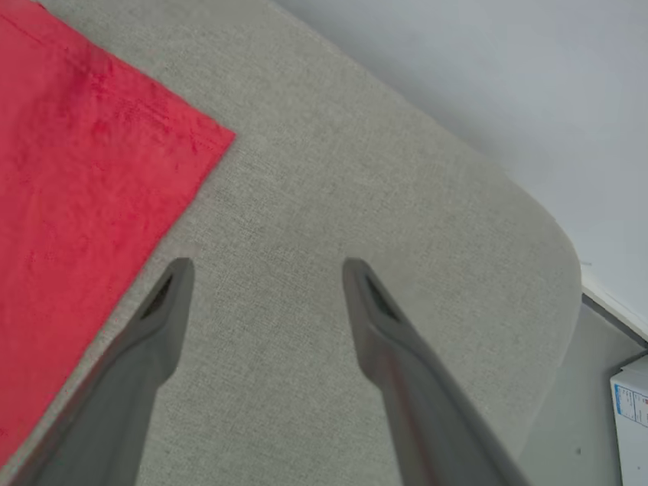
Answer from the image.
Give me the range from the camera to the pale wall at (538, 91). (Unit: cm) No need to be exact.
Roughly 41 centimetres

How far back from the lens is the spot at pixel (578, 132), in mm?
Roughly 436 millimetres

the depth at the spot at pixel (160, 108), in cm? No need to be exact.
Roughly 23 centimetres

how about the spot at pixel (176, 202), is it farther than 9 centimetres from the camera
Yes

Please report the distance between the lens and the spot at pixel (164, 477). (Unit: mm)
Roughly 227 millimetres

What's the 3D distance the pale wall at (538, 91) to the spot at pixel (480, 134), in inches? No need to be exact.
Roughly 4 inches

